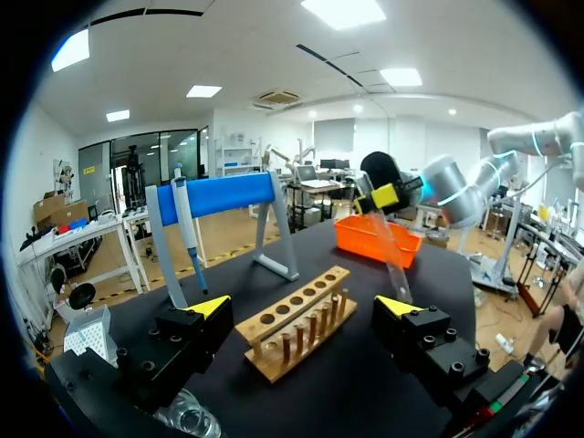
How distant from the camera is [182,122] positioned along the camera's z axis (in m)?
4.217

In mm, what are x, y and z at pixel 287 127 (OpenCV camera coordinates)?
(-434, -3165, 5469)

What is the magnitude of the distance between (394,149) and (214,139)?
475.5 centimetres

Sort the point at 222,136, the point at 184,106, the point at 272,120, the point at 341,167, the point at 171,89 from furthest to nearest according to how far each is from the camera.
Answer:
1. the point at 341,167
2. the point at 272,120
3. the point at 222,136
4. the point at 184,106
5. the point at 171,89

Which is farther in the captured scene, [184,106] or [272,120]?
[272,120]

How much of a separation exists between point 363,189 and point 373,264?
378 mm

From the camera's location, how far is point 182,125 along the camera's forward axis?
427.7 cm

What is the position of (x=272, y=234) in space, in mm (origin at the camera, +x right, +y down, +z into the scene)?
(-437, 82, 2866)

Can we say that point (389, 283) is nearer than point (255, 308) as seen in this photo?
No

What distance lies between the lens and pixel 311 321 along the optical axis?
0.899 feet

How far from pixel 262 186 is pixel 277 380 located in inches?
15.15

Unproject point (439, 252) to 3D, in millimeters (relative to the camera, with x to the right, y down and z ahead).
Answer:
(540, 93, 620)

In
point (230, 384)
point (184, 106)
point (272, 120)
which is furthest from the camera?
point (272, 120)

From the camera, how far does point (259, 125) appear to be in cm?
478.7

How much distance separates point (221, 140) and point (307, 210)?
3108 mm

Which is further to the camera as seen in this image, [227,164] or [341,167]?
[341,167]

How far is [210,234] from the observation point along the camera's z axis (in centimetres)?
279.0

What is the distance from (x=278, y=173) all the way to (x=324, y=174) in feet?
6.918

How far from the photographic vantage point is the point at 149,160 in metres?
3.904

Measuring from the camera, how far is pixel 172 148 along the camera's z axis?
14.200 feet

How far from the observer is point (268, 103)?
397.7 centimetres

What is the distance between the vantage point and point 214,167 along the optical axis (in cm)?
438.8

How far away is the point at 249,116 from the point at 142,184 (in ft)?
11.382
